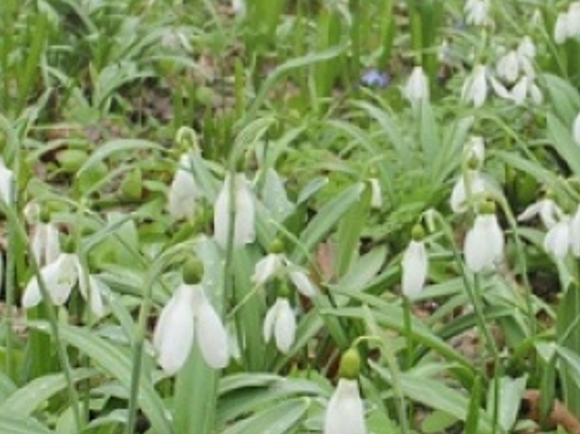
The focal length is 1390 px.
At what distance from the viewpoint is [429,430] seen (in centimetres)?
241

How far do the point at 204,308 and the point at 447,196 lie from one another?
1936mm

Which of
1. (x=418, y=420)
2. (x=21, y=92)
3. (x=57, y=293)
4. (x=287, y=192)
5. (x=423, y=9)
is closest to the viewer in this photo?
(x=57, y=293)

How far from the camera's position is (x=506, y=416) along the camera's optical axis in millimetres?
2250

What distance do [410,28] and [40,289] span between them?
143 inches

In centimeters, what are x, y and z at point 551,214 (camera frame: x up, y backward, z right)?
(0, -246, 47)

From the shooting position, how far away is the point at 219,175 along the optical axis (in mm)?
3333

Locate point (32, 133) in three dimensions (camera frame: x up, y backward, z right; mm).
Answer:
(260, -4438, -805)

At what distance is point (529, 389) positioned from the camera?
2.51 metres

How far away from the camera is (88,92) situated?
491cm

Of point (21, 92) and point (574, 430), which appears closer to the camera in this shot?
point (574, 430)

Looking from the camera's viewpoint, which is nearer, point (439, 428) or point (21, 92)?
point (439, 428)

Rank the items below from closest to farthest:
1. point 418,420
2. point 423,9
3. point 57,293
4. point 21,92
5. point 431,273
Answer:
1. point 57,293
2. point 418,420
3. point 431,273
4. point 21,92
5. point 423,9

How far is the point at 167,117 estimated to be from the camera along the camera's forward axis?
4.86 meters

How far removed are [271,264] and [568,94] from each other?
2317 millimetres

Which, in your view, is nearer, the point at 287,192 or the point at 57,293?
the point at 57,293

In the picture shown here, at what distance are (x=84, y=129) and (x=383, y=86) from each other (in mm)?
1017

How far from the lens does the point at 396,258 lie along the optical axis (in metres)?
3.19

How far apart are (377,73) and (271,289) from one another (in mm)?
2171

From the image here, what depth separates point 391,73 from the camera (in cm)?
543

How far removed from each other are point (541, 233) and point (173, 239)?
3.02 ft

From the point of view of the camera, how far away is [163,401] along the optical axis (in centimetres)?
216

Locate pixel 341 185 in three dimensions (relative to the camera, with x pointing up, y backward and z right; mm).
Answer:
(82, -3653, 137)
